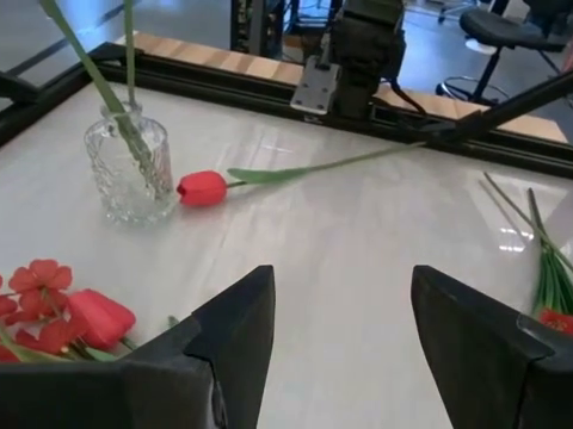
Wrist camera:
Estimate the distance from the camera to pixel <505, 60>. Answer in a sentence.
In camera coordinates, pixel <505, 60> has a depth of 318.9 cm.
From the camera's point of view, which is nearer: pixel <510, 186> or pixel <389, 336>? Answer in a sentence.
Out of pixel <510, 186> and pixel <389, 336>, closest to the camera is pixel <389, 336>.
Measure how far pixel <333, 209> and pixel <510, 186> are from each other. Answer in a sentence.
The distance from pixel <333, 209> to pixel <510, 186> is 25.0 cm.
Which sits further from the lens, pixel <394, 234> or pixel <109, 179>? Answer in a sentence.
Depth comparison of pixel <109, 179> and pixel <394, 234>: the farther is pixel <394, 234>.
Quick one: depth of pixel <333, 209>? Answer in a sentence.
By my estimate, pixel <333, 209> is 41.2 cm from the camera.
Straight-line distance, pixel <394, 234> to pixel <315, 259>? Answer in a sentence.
A straight line from pixel <394, 234> to pixel <315, 259> would be 9.4 cm long.
